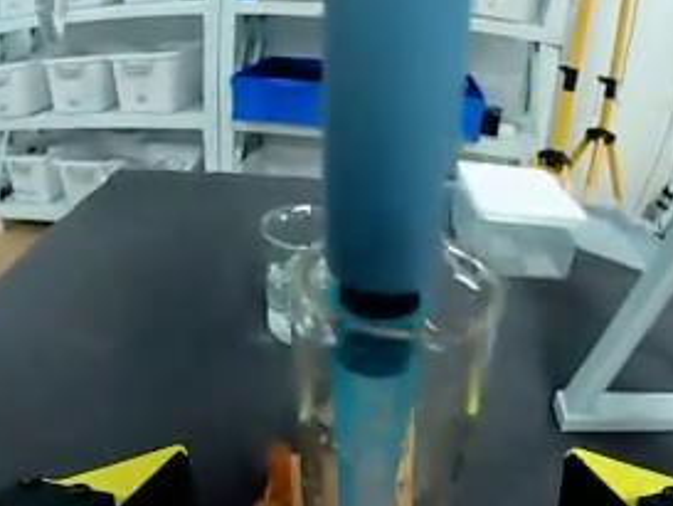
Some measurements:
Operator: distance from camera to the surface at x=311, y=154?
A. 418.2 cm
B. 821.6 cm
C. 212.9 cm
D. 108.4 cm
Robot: C.
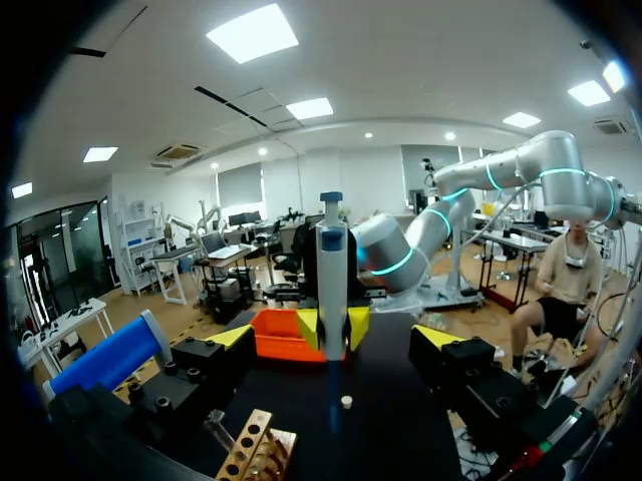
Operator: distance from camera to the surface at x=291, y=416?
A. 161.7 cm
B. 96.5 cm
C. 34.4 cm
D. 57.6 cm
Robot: C.
